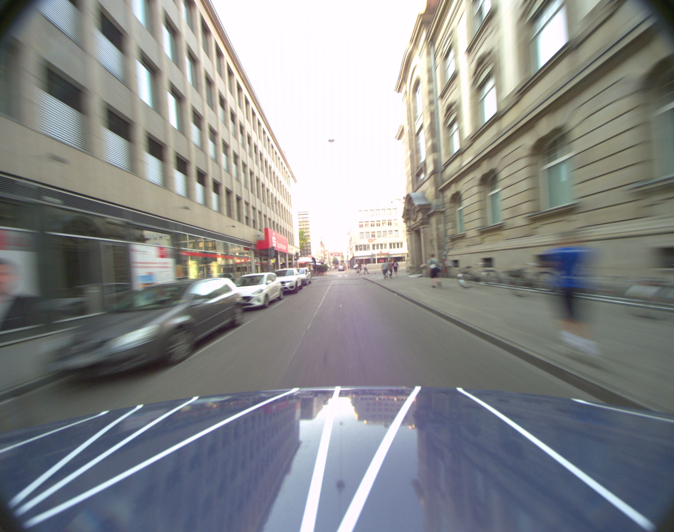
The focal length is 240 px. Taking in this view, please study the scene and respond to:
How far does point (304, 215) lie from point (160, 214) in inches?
2402

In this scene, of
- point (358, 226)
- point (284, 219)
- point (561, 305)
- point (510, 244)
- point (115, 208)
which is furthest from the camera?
point (358, 226)

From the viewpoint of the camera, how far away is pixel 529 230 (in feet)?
31.0

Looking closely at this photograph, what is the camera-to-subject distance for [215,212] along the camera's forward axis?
15209mm

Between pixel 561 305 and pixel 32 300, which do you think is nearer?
pixel 561 305

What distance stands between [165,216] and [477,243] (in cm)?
1560

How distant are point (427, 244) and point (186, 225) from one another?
1577cm

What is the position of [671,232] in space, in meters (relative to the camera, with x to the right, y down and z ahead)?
(7.41, -0.79, 5.27)

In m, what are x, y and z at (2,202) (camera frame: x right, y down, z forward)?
(-7.68, -1.51, 5.41)

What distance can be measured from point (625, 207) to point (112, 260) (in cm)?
1908

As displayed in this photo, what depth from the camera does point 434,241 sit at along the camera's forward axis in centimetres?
1734

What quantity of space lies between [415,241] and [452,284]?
853 centimetres

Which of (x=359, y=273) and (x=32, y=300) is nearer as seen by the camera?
(x=32, y=300)

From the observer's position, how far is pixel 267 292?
1020cm

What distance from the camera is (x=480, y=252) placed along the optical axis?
1248 cm

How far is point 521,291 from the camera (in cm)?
770

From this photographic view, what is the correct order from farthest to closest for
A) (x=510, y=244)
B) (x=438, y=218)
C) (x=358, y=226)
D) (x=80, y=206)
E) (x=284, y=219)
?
1. (x=358, y=226)
2. (x=284, y=219)
3. (x=438, y=218)
4. (x=510, y=244)
5. (x=80, y=206)

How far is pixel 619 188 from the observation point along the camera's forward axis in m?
6.32

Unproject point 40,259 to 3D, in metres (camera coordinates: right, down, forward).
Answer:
(-7.72, -0.24, 6.13)

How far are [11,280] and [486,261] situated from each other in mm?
16752

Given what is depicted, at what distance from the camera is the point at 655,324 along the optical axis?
14.7 ft

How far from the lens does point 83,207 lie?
727 centimetres

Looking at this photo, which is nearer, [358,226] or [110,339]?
[110,339]
